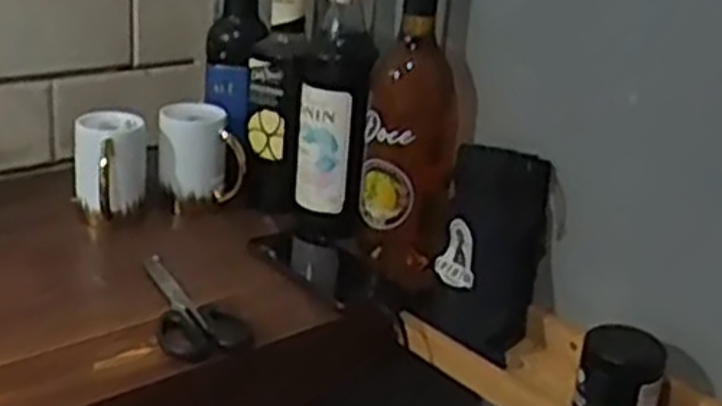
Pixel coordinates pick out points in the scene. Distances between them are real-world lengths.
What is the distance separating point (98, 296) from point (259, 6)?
34.8cm

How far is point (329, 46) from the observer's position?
0.86 metres

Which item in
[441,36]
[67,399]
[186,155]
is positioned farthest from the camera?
[186,155]

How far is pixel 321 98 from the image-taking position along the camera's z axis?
2.868 feet

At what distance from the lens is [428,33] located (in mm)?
784

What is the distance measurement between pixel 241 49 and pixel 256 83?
0.05 meters

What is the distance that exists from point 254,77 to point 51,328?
32.6 centimetres

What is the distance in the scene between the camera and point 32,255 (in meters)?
0.86

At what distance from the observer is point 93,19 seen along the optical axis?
0.99m

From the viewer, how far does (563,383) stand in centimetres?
76.4

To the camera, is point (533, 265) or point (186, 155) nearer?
point (533, 265)

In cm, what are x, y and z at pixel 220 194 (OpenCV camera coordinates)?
(-14.4, -0.9, 94.3)

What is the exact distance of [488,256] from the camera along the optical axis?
0.82 meters

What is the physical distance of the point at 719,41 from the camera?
26.45 inches

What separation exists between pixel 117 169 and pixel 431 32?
0.32 metres

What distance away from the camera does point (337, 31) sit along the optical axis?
0.86 m

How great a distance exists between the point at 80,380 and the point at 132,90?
0.47 meters

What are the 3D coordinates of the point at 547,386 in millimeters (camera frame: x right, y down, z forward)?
(150, 148, 769)

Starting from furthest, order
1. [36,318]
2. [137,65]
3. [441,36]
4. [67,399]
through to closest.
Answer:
[137,65], [441,36], [36,318], [67,399]

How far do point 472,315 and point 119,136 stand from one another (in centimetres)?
36.8

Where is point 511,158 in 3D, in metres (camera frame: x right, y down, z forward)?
(0.123, -0.037, 0.780)

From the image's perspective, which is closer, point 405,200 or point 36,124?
point 405,200

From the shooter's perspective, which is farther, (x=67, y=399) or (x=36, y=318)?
(x=36, y=318)
